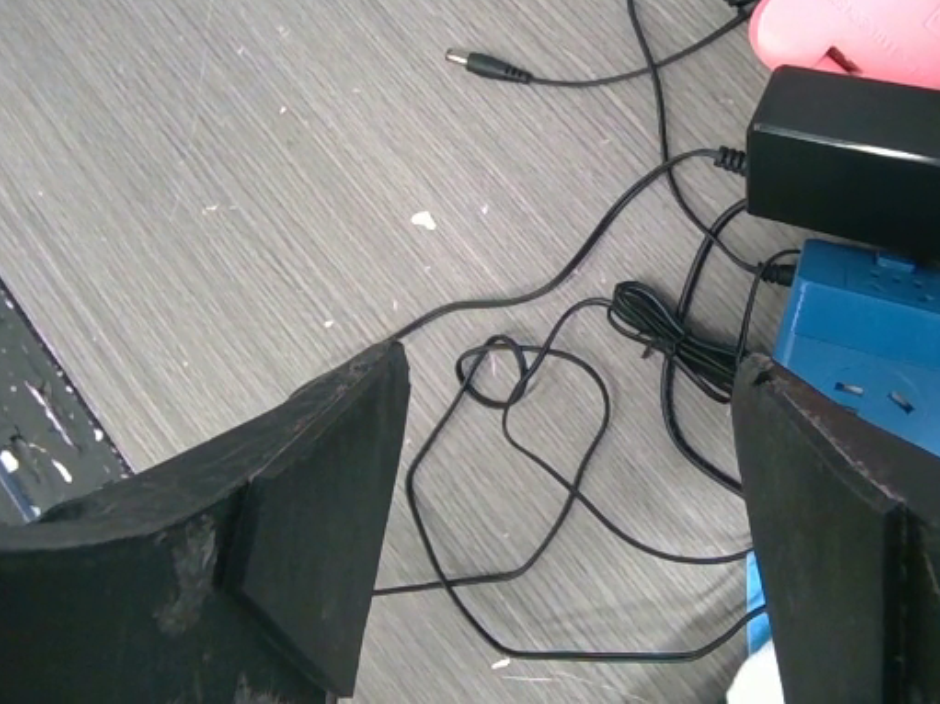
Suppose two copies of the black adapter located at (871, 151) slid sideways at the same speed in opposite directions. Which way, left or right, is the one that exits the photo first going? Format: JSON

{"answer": "right"}

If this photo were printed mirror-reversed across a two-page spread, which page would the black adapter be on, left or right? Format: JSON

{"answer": "left"}

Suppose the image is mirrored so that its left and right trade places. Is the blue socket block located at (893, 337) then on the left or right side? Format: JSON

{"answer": "left"}

